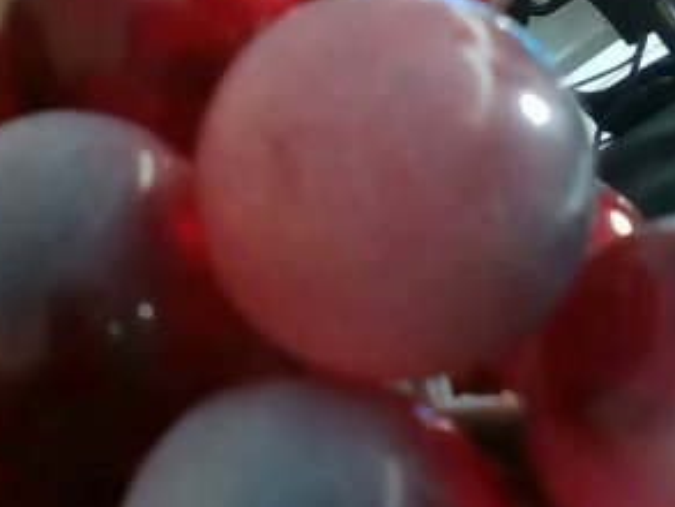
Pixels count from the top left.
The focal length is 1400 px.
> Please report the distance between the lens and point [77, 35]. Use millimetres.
91 millimetres.
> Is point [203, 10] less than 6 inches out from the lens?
Yes.
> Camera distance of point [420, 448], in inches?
3.1 inches.
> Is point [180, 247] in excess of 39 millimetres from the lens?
Yes.
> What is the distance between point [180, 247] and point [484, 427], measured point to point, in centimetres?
2.3 centimetres.
